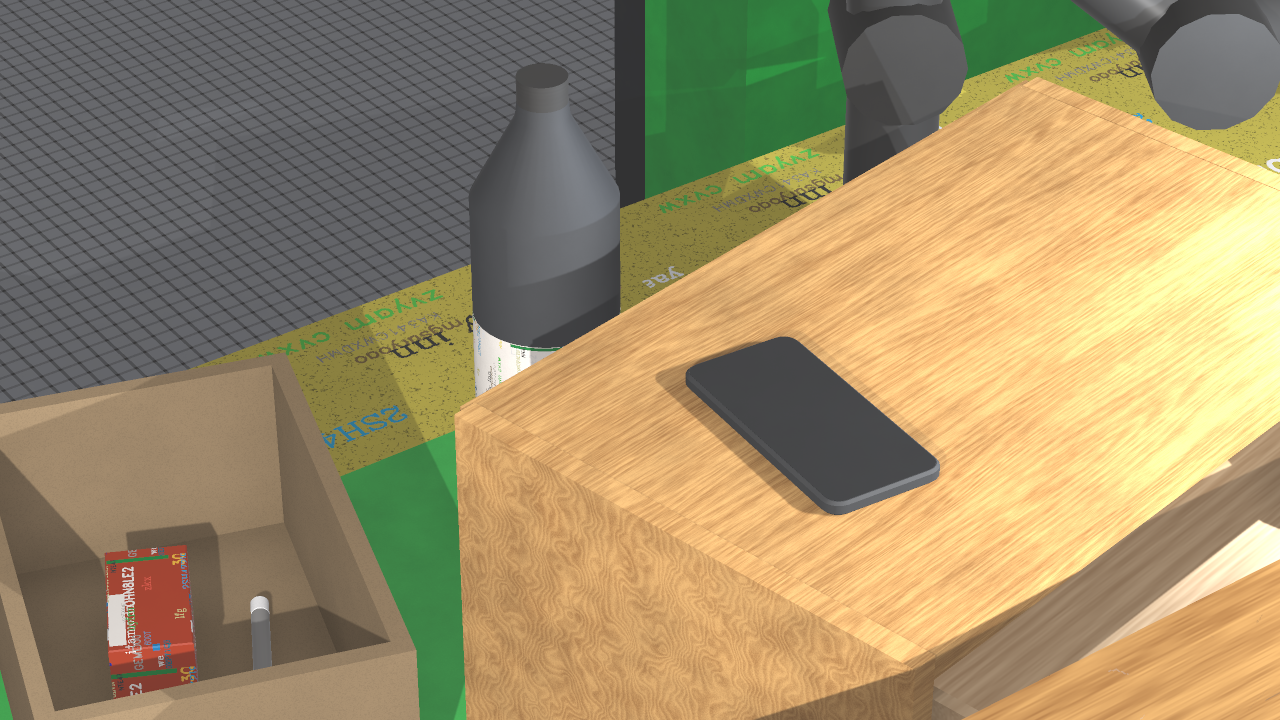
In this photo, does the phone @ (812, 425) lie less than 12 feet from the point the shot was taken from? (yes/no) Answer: Yes
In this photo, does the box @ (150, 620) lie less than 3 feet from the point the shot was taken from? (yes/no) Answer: No
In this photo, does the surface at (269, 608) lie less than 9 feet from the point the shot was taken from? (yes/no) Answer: Yes
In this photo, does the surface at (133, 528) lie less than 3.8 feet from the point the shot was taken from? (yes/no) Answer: No
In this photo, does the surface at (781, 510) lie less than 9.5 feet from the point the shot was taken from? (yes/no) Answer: Yes
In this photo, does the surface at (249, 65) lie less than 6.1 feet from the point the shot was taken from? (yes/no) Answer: No
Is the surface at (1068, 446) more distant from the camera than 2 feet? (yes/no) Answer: Yes
